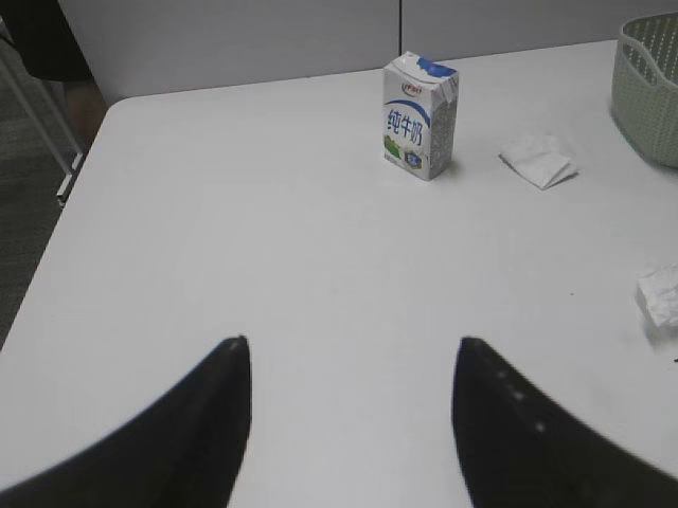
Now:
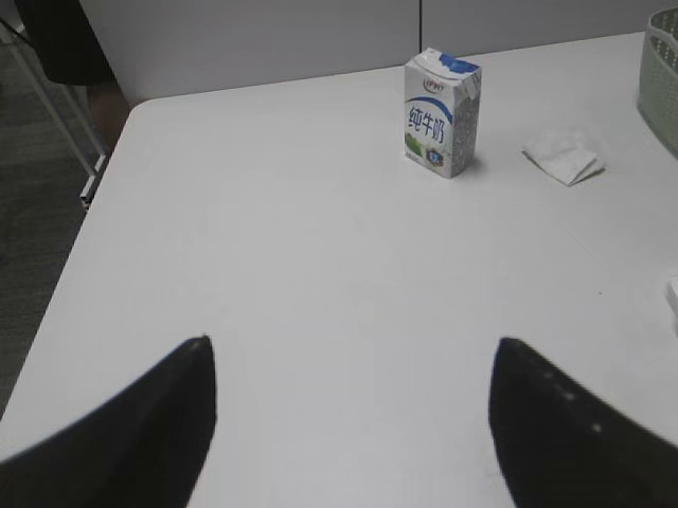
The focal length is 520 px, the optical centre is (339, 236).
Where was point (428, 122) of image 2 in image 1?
[407, 124]
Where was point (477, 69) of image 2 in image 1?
[454, 73]
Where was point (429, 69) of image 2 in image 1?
[407, 72]
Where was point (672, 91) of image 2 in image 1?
[643, 98]
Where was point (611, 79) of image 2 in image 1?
[585, 86]
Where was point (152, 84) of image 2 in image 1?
[129, 82]
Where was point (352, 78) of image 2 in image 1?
[332, 80]
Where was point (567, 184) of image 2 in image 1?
[541, 188]
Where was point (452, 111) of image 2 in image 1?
[430, 114]
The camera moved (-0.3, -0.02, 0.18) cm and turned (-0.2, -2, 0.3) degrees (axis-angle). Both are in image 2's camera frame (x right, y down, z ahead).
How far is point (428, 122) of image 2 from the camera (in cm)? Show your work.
In image 1: (407, 124)
Lens distortion: small
With the camera's turn undone = (407, 124) rotated by (0.2, 2, -0.3) degrees = (425, 121)
Parallax in x = 425 - 428 = -3 px, too small to triangulate
Depth: about 49.0 cm
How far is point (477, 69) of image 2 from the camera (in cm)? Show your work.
In image 1: (454, 73)
Lens distortion: small
With the camera's turn undone = (454, 73) rotated by (0.2, 2, -0.3) degrees = (472, 69)
Parallax in x = 472 - 477 = -5 px, too small to triangulate
Depth: about 45.4 cm
